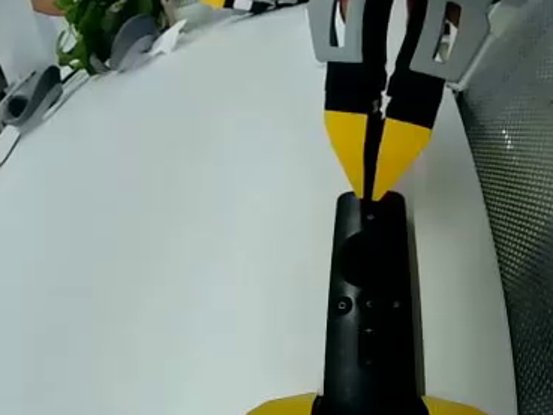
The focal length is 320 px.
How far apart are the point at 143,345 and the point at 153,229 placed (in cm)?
7.8

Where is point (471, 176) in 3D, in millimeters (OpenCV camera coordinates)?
(121, -23, 173)

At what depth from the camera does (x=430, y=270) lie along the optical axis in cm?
14.1

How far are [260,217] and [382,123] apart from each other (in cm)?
8.9

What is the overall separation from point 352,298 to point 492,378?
0.242ft

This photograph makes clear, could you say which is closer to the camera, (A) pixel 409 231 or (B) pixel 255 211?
(A) pixel 409 231

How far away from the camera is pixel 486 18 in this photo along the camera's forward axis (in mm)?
85

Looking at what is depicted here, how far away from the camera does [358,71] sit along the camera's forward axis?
123 millimetres

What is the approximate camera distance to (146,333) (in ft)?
0.515

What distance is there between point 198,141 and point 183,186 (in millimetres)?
51

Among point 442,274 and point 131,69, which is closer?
point 442,274

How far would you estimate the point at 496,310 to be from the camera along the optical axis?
0.117 m

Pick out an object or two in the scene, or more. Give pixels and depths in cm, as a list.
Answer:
- white table [149,274]: 18.2 cm
- long black remote [370,334]: 11.5 cm

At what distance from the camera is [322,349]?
13.0 cm

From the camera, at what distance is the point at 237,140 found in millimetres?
246

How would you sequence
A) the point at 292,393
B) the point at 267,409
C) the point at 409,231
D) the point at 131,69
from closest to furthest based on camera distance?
the point at 267,409 → the point at 292,393 → the point at 409,231 → the point at 131,69

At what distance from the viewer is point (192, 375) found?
13.6 centimetres

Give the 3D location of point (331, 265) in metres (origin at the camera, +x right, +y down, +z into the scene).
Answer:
(0.025, 0.027, 0.143)
